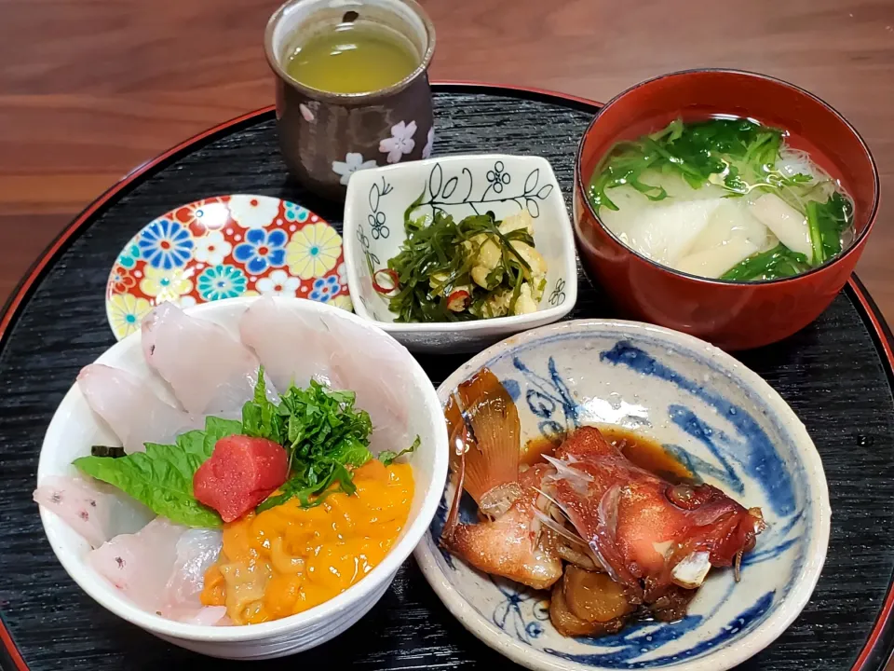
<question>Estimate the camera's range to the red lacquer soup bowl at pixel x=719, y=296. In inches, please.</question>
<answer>17.2</answer>
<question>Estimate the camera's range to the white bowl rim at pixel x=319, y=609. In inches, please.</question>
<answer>13.9</answer>
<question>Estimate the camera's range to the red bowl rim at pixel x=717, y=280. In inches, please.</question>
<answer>17.0</answer>
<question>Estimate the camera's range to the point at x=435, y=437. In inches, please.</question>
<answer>15.1</answer>
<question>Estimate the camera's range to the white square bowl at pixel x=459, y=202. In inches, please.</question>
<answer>20.3</answer>
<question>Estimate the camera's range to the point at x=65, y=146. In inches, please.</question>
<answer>24.1</answer>
